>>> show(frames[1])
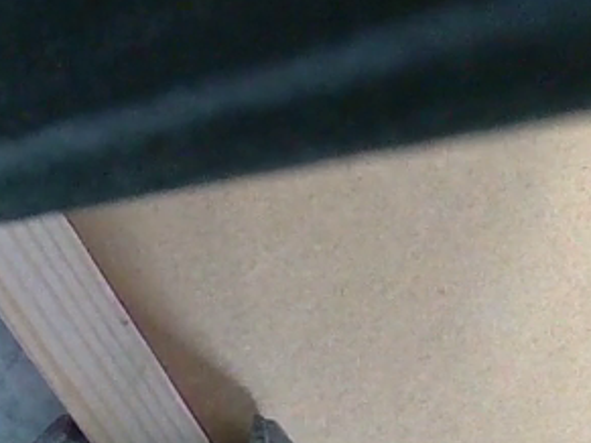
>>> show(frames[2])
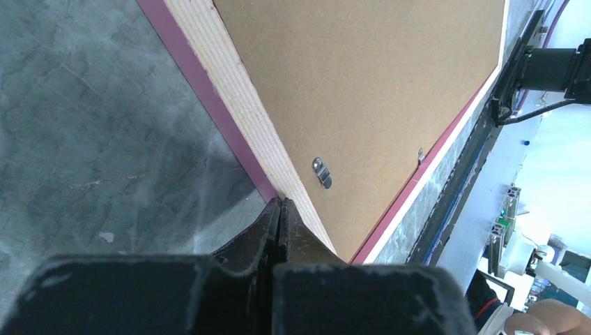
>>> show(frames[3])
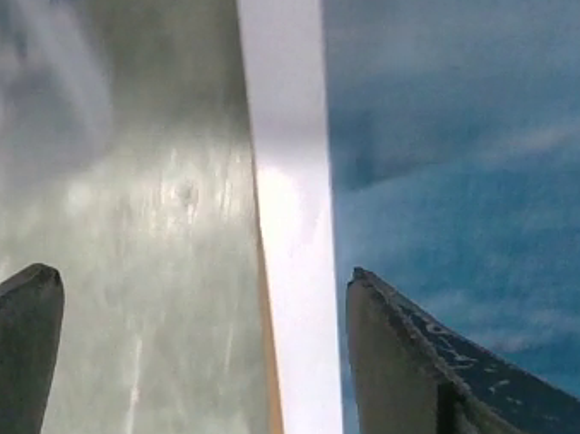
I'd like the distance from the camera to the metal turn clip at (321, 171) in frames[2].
Maybe 17.7 centimeters.
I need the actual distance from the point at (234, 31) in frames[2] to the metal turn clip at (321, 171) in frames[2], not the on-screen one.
They're about 9.2 centimeters apart.
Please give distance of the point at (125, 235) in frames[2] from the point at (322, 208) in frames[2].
I get 11.0 centimeters.
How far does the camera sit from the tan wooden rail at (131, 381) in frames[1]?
About 12.9 centimeters from the camera.
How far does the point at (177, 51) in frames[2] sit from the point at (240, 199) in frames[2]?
Straight line: 7.7 centimeters.
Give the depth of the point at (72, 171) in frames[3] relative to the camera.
It's about 17.1 centimeters away.
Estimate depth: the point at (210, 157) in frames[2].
Estimated at 13.6 centimeters.
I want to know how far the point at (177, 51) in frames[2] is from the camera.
The depth is 10.6 centimeters.
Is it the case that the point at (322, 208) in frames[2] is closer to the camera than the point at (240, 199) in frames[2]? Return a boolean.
False
